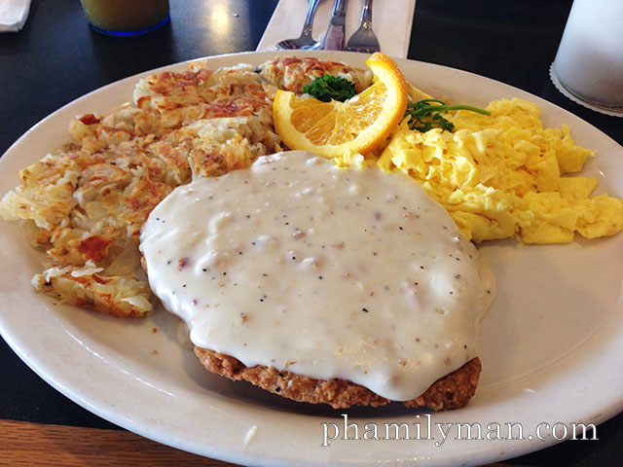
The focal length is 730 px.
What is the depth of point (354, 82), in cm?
43.4
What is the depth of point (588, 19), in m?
0.476
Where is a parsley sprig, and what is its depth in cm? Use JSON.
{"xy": [434, 115], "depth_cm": 41.5}
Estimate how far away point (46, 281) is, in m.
0.324
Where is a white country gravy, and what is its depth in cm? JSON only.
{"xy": [318, 273], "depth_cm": 31.3}
